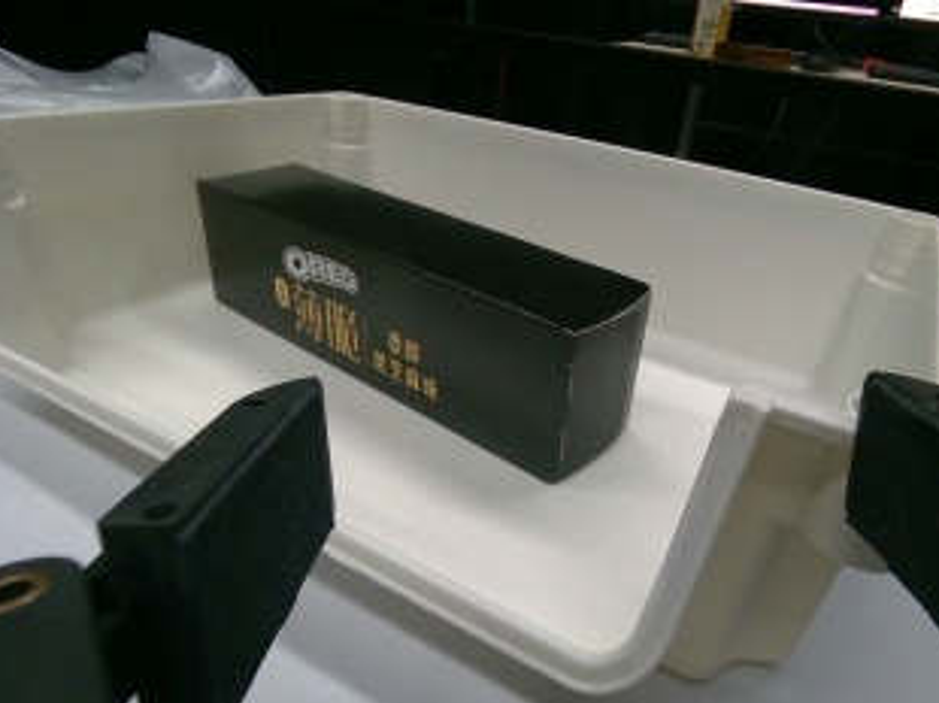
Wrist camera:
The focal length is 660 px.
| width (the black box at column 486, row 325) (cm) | 6.8 |
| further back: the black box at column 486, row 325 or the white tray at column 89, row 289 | white tray |
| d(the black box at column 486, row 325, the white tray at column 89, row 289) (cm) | 17.7 |
